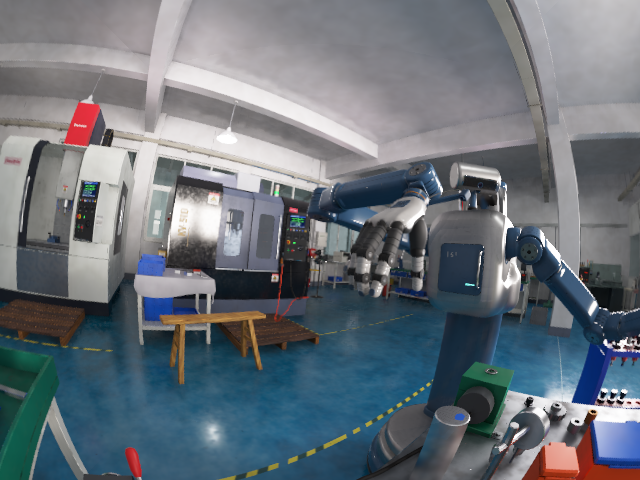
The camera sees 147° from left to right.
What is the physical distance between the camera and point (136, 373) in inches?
54.93

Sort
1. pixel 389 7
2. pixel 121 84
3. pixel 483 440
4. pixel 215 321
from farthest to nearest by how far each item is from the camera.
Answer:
pixel 121 84 > pixel 389 7 > pixel 215 321 > pixel 483 440

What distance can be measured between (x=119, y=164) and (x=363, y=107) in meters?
4.554

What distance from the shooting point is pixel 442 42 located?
8.089ft

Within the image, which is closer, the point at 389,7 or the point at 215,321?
the point at 215,321

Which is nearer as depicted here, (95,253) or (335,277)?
(95,253)

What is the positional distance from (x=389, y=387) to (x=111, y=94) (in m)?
7.373

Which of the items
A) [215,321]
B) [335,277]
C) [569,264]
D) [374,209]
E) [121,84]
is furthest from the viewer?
[374,209]

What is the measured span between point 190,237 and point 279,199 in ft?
5.021

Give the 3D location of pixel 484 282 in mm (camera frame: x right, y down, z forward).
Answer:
(573, 148, 731)

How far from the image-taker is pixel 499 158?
5618mm

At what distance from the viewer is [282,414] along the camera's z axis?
4.502 feet

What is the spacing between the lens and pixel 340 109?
4881 millimetres

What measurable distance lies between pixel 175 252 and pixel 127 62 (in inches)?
138.25

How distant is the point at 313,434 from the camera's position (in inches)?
46.86

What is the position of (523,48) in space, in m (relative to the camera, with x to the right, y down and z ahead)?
(2.058, -1.937, 1.368)

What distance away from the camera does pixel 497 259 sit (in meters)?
0.711

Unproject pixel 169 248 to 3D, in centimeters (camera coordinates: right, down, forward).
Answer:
(-191.0, 10.8, 277.2)

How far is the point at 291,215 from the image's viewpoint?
3869 millimetres

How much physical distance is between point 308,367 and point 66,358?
226.2cm

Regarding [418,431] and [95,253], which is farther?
[95,253]

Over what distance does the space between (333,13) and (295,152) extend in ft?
17.472

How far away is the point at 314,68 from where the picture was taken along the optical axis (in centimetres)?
357.6
